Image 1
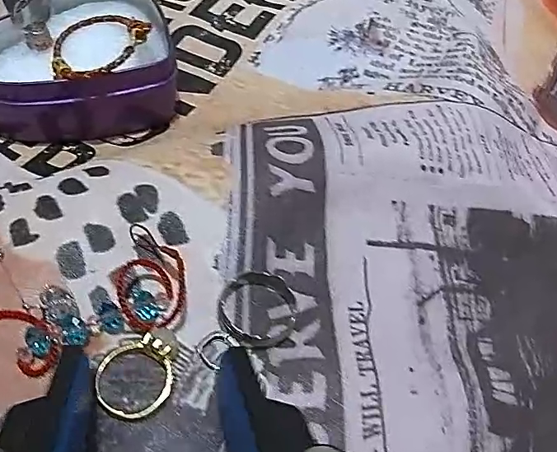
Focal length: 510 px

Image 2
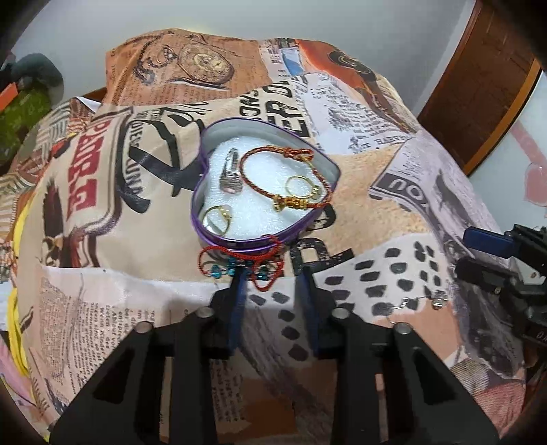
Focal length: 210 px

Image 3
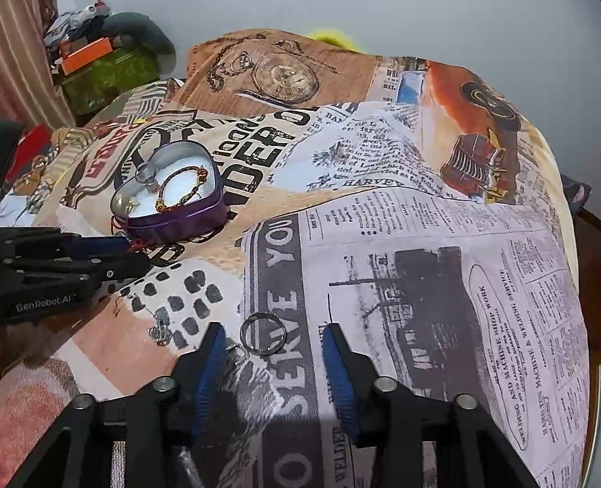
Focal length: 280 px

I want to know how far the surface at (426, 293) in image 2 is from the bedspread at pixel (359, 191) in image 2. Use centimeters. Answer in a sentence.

The Euclidean distance from the surface at (426, 293) in image 2 to the bedspread at pixel (359, 191) in image 2 measures 9.5 centimetres.

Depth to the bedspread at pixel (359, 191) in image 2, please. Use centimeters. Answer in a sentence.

From the lens, the bedspread at pixel (359, 191) in image 2 is about 16.0 centimetres away.

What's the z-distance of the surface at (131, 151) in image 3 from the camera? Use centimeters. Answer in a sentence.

In camera coordinates, the surface at (131, 151) in image 3 has a depth of 27.5 centimetres.

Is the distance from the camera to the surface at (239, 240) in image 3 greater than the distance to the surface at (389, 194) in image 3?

no

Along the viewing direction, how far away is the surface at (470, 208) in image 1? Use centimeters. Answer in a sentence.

The depth of the surface at (470, 208) in image 1 is 18.2 centimetres.

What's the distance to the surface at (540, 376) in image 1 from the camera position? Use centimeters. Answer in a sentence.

The surface at (540, 376) in image 1 sits 15.4 centimetres from the camera.

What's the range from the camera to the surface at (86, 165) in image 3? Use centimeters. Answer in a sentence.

The z-distance from the camera to the surface at (86, 165) in image 3 is 26.8 centimetres.

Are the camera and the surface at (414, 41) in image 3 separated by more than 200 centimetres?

no

